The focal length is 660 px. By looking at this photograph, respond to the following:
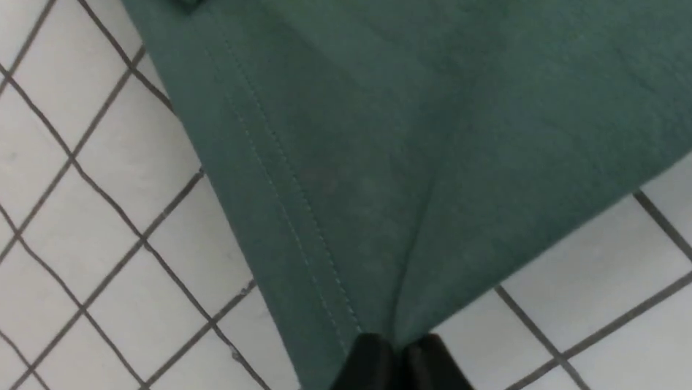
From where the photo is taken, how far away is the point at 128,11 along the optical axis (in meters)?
0.222

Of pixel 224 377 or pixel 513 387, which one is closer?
pixel 513 387

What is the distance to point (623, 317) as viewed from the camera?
0.605ft

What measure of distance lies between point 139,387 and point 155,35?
14.1cm

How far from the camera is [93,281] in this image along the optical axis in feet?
0.877

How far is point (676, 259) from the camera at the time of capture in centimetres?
17.5

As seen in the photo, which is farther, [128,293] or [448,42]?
[128,293]

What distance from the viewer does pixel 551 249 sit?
187mm

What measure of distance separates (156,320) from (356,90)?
0.128 metres

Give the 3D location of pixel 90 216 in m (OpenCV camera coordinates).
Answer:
(-0.098, 0.009, 0.260)

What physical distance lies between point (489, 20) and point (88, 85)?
0.485ft

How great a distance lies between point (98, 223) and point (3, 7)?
85 mm

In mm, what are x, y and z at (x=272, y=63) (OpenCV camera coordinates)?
(-22, -40, 205)

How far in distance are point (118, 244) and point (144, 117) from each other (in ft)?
0.172

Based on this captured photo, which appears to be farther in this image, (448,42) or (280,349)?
(280,349)

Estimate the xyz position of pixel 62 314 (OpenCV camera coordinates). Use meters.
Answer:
(-0.117, 0.049, 0.279)

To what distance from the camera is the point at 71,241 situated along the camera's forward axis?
26.7 cm

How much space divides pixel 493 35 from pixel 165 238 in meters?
0.141

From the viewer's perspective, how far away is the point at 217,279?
0.242m

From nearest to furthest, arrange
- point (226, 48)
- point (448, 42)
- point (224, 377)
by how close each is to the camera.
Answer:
point (448, 42), point (226, 48), point (224, 377)

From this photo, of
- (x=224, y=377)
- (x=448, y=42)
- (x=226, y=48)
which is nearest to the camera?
(x=448, y=42)

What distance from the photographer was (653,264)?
0.177 m

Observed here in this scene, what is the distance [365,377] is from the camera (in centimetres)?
9.6
